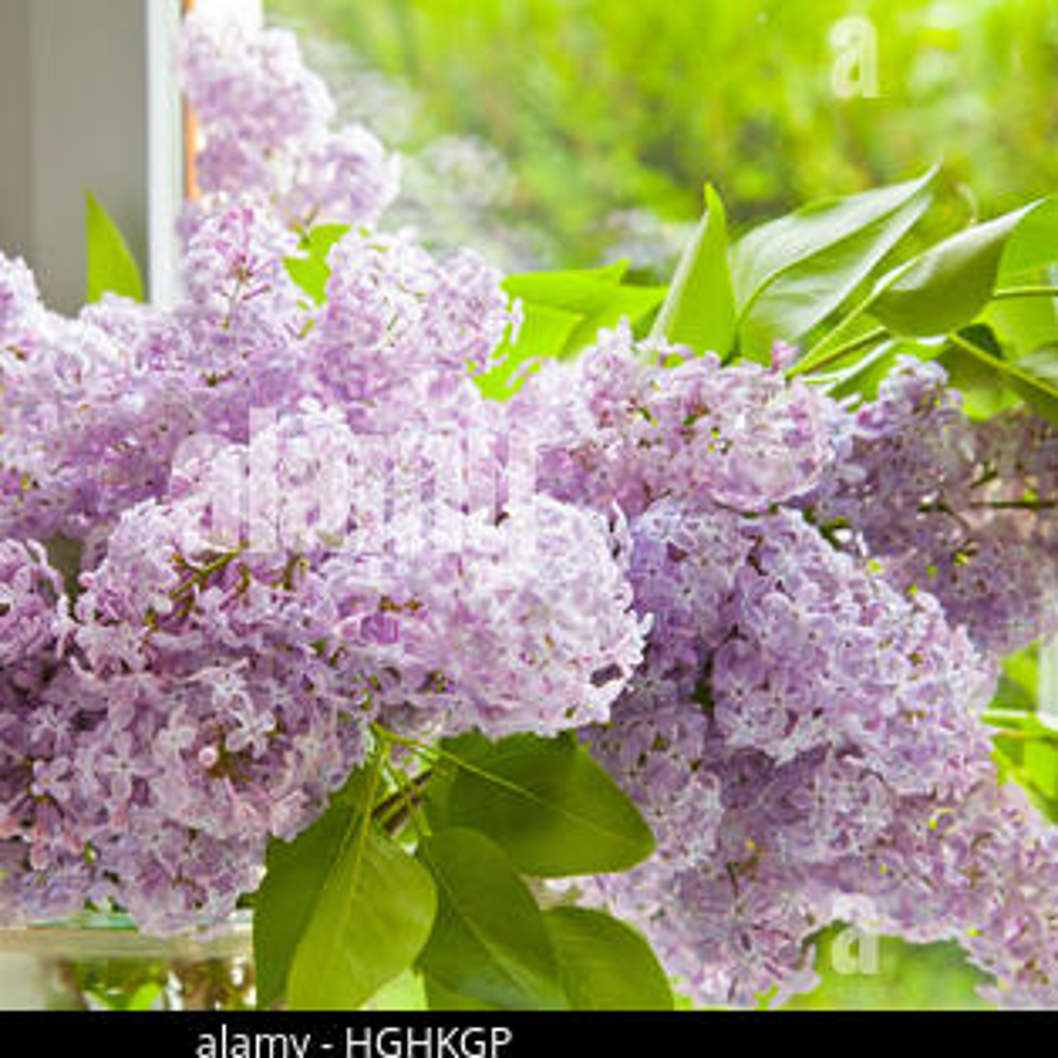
Edge to edge, the green leaf at (338, 911) spans 4 cm.
Along the camera's viewing axis, the glass vase is 77 cm out.
The distance between the lens and the green leaf at (338, 911) is 59 cm.
